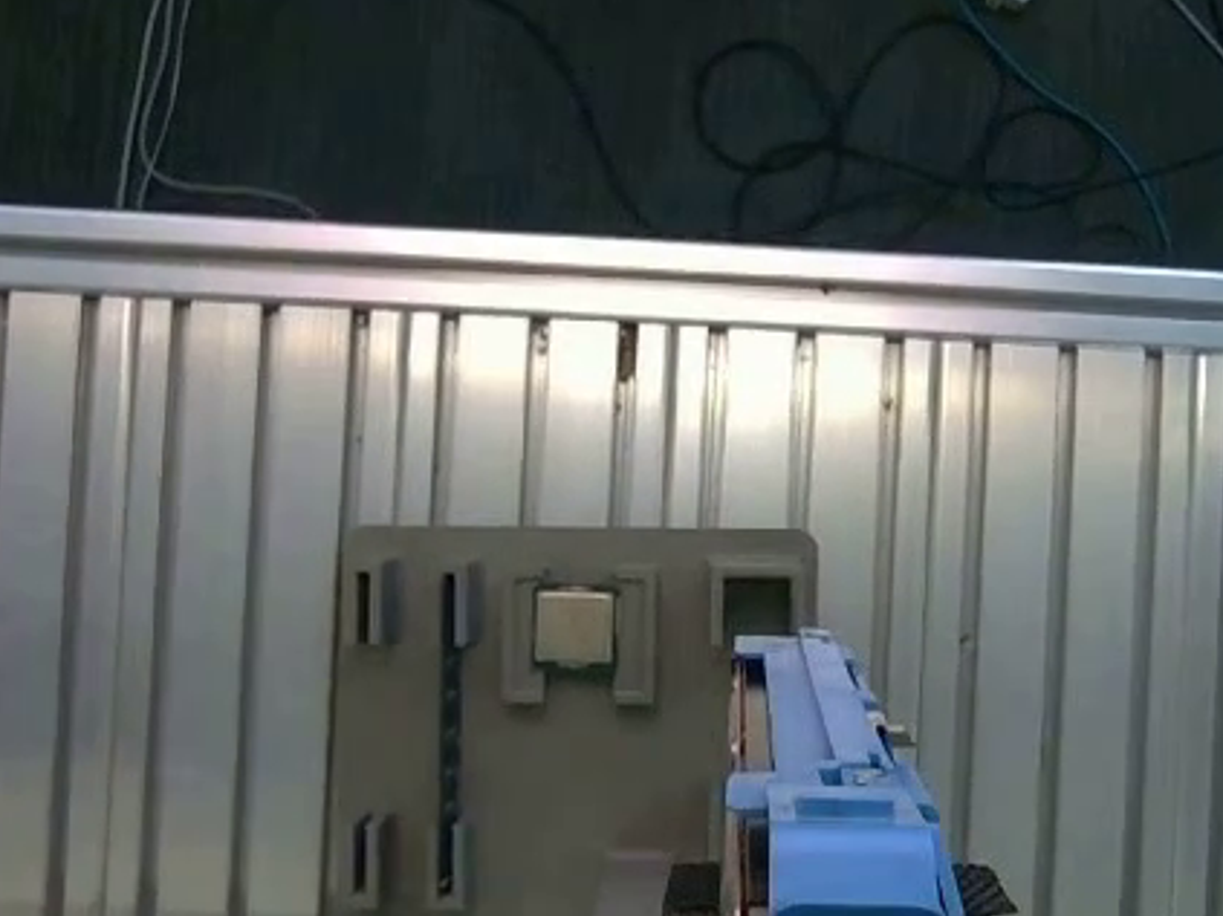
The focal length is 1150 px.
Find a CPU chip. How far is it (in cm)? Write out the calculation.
Position in the image: (576, 628)
Opposite edges: (533, 628), (614, 628)
Apparent size = 614 - 533 = 81 px
Physical size ≈ 3.4 cm
Depth = focal length · physical size / apparent size = 1150 · 3.4 / 81 = 48.3 cm
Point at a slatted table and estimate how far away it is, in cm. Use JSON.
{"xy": [1218, 637], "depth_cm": 52.3}
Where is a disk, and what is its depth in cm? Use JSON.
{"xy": [810, 735], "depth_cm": 18.1}
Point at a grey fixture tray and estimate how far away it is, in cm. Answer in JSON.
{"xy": [412, 723], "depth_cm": 49.7}
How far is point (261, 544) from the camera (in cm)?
50.9
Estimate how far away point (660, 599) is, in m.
0.504
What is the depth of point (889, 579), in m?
0.519
